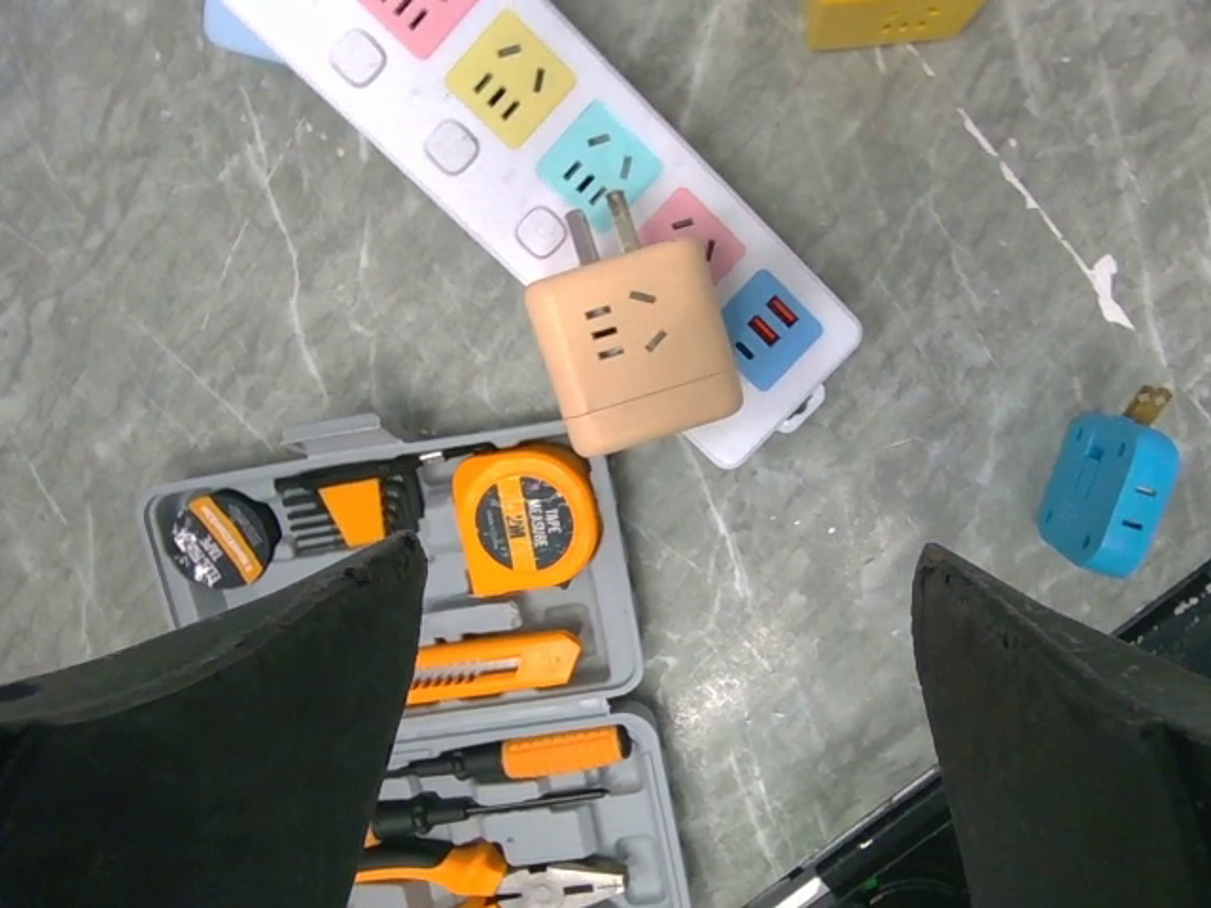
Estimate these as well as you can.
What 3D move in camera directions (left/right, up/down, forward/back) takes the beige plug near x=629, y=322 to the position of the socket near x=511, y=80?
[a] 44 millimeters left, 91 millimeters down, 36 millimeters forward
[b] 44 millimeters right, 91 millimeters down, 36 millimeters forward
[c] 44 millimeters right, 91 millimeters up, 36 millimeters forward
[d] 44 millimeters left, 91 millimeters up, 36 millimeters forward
[d] 44 millimeters left, 91 millimeters up, 36 millimeters forward
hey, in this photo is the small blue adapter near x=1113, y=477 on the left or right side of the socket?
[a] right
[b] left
[a] right
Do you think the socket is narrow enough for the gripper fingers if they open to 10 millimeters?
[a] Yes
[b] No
[b] No
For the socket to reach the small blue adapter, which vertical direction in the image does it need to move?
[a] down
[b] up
[a] down
